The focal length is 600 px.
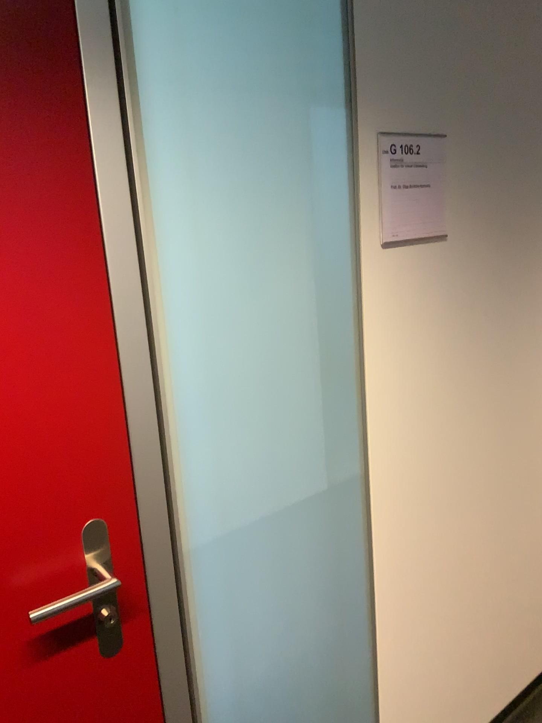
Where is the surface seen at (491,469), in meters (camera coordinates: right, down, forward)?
(0.60, 0.31, 1.62)

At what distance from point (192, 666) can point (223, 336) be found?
584mm

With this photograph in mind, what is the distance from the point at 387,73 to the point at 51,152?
0.71 metres

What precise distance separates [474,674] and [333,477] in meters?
0.90

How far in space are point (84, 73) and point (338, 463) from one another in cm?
84

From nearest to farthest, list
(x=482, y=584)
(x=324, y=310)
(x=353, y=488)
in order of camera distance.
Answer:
(x=324, y=310)
(x=353, y=488)
(x=482, y=584)

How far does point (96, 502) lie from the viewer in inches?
36.0

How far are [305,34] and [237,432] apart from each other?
713 mm

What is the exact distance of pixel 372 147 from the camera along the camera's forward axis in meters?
1.18

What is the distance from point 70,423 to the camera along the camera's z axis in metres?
0.87

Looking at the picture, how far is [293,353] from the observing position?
1135 millimetres

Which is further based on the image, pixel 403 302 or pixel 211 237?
pixel 403 302

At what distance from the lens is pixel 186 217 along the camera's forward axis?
0.96 metres

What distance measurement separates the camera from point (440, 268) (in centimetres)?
136

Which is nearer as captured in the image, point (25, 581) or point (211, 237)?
point (25, 581)

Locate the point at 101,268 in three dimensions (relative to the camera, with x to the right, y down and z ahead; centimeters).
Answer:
(-24, -12, 87)

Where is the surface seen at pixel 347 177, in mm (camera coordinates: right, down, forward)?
(150, -341, 1172)

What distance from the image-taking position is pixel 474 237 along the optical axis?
4.74 ft

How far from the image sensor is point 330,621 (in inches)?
50.7

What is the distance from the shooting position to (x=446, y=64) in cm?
130

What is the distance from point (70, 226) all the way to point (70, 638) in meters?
0.61

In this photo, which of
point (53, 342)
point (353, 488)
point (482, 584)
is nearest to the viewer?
point (53, 342)

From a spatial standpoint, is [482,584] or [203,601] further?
[482,584]
